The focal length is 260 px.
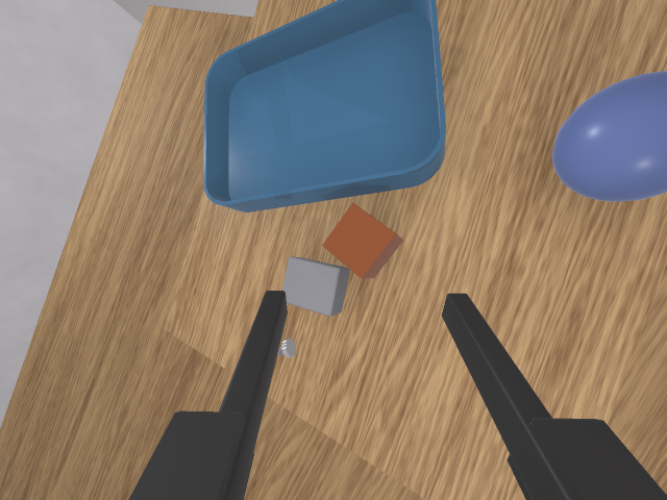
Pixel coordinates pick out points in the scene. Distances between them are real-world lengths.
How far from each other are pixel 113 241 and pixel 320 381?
0.31 m

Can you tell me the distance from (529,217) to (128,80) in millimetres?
474

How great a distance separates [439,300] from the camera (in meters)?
0.18

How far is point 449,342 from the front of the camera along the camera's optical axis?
175mm

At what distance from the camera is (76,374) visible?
1.100ft

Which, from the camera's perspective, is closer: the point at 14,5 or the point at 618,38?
the point at 618,38

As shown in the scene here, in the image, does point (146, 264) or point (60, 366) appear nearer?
point (146, 264)

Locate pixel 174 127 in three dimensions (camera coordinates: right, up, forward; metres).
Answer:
(-0.182, 0.140, 0.300)

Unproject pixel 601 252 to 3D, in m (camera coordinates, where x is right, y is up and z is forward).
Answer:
(0.152, -0.001, 0.149)

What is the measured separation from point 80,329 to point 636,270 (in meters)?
0.54

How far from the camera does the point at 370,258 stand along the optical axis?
164 mm

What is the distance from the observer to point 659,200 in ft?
0.46

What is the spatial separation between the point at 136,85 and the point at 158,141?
0.10 metres

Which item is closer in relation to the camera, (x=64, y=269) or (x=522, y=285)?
(x=522, y=285)

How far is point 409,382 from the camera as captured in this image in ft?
0.60

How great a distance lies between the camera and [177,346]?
0.889 ft

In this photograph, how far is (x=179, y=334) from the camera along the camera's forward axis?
10.64 inches
